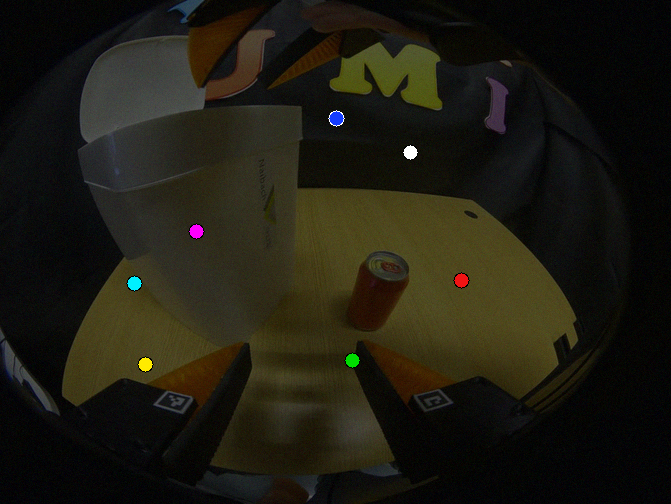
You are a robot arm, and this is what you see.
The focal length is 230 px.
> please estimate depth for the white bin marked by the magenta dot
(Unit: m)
0.129
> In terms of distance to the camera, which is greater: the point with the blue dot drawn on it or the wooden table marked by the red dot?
point with the blue dot drawn on it
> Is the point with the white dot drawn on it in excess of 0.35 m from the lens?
yes
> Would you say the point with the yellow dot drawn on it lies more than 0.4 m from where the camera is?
no
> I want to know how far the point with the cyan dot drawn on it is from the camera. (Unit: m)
0.273
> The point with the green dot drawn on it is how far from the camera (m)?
0.244
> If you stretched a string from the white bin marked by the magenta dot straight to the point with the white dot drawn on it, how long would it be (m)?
0.641
